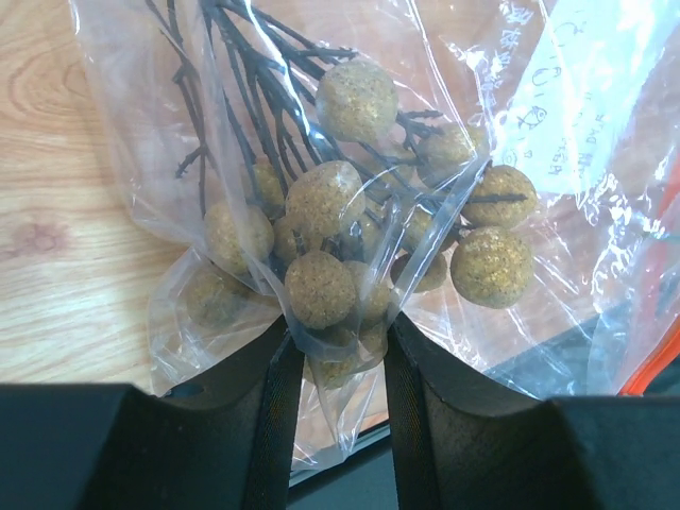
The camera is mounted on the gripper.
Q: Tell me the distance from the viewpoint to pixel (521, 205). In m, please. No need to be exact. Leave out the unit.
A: 0.14
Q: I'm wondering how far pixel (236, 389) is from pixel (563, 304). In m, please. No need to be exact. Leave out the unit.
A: 0.22
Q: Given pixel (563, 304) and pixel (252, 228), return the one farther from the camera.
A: pixel (563, 304)
